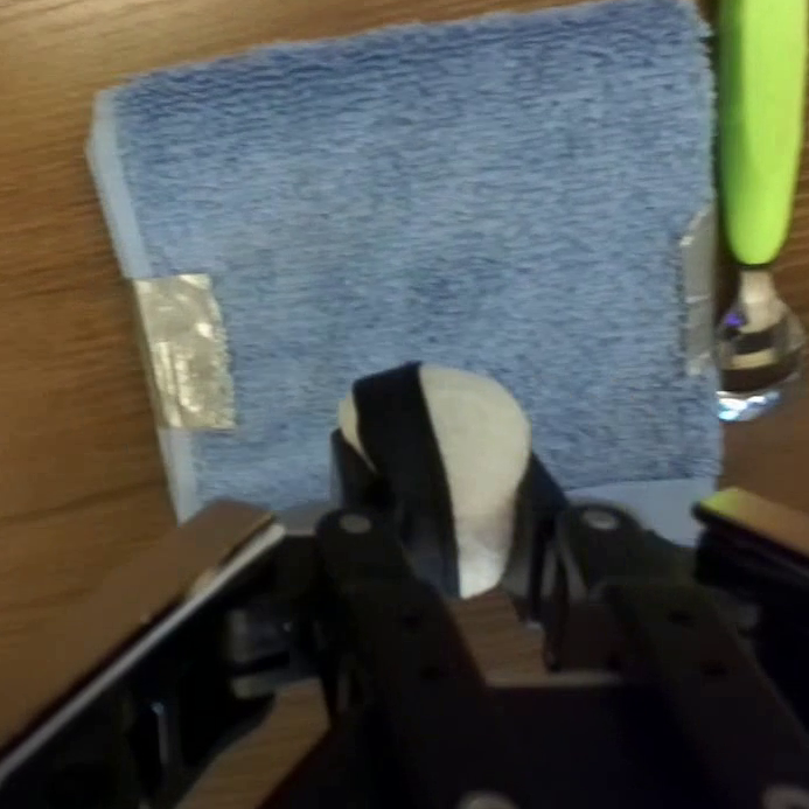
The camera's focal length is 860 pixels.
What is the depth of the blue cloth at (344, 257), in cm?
24.9
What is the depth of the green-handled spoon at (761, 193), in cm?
24.7
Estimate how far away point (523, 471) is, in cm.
15.3
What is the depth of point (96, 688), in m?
0.095
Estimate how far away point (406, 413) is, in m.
0.158
